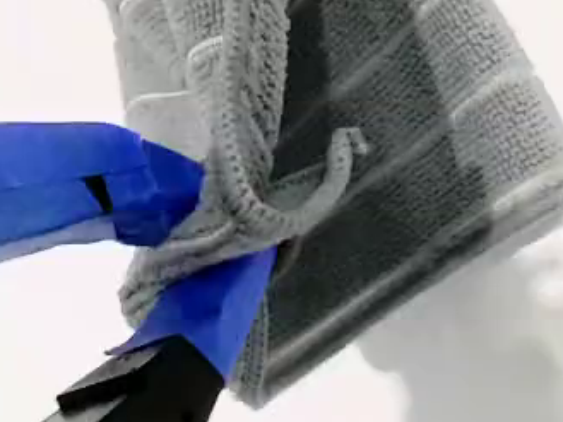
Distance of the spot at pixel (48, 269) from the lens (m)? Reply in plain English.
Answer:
In camera coordinates, the spot at pixel (48, 269) has a depth of 0.262 meters.
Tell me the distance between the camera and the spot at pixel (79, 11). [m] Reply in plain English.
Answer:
From where the picture was taken, the spot at pixel (79, 11) is about 0.238 meters away.
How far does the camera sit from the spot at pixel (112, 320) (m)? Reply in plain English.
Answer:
Looking through the camera, the spot at pixel (112, 320) is about 0.254 meters away.
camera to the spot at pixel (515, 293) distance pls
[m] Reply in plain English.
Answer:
From the viewpoint of this photo, the spot at pixel (515, 293) is 0.201 meters away.
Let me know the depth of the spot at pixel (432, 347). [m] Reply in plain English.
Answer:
The camera is separated from the spot at pixel (432, 347) by 0.214 meters.
